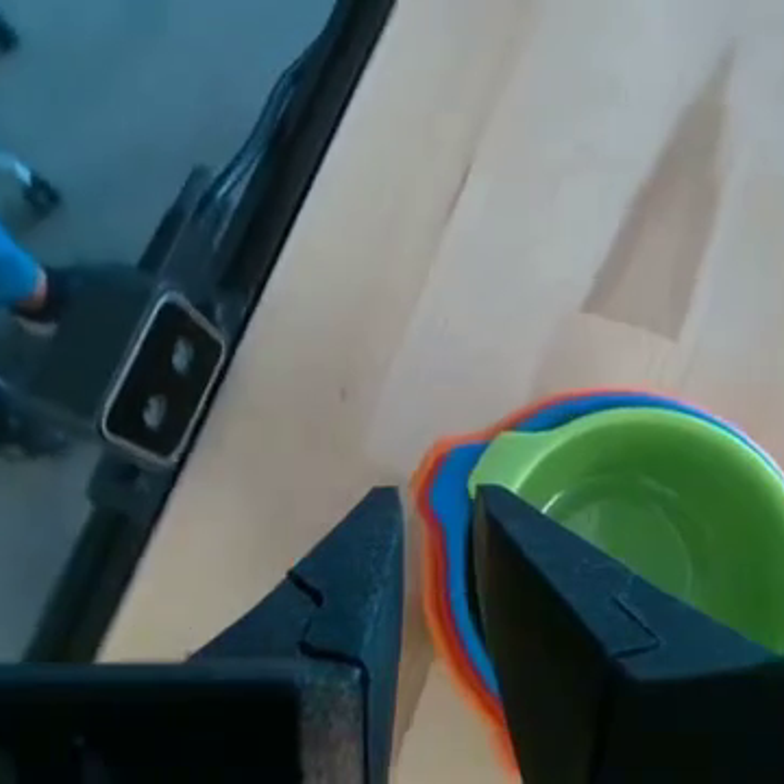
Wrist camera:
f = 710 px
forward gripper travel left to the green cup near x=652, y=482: 6 cm.
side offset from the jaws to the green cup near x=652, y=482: 6 cm to the right.
